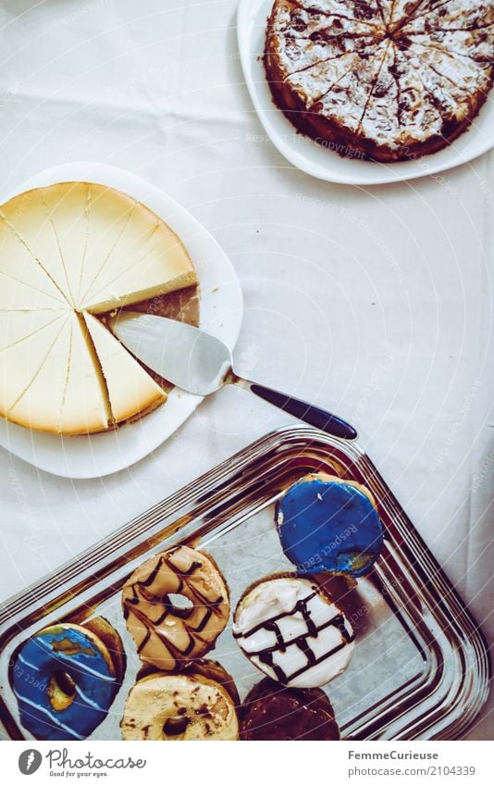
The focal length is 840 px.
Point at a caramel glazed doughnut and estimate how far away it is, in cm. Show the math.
Position in the image: (171, 620)
Edge pixels: (161, 668), (189, 547)
Apparent size = sqrt((189 - 161)**2 + (668 - 547)**2) = 124 px
Actual size ~ 10.4 cm
Distance from the camera = focal length * actual size / apparent size = 840 * 10.4 / 124 = 70.5 cm
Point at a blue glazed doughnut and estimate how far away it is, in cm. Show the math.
Position in the image: (64, 682)
Edge pixels: (57, 739), (69, 625)
Apparent size = sqrt((69 - 57)**2 + (739 - 625)**2) = 115 px
Actual size ~ 9.6 cm
Distance from the camera = focal length * actual size / apparent size = 840 * 9.6 / 115 = 70.1 cm
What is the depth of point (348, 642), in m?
0.698
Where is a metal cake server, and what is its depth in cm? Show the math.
Position in the image: (206, 365)
Edge pixels: (110, 320), (356, 435)
Apparent size = sqrt((356 - 110)**2 + (435 - 320)**2) = 272 px
Actual size ~ 23.3 cm
Distance from the camera = focal length * actual size / apparent size = 840 * 23.3 / 272 = 72.0 cm
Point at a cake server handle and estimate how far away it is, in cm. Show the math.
Position in the image: (301, 410)
Edge pixels: (233, 378), (356, 436)
Apparent size = sqrt((356 - 233)**2 + (436 - 378)**2) = 136 px
Actual size ~ 11.9 cm
Distance from the camera = focal length * actual size / apparent size = 840 * 11.9 / 136 = 73.5 cm
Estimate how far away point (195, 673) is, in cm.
70.5
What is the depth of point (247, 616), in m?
0.695
